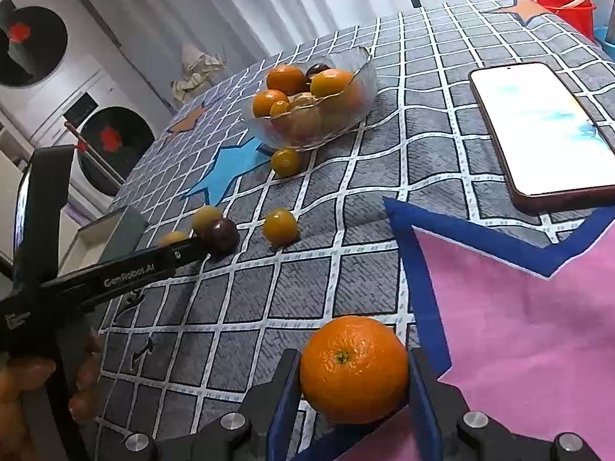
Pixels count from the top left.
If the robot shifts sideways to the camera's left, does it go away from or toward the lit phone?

Away from

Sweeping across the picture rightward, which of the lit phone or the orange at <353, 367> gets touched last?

The lit phone

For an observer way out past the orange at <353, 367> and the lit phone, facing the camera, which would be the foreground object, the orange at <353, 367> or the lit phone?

The lit phone

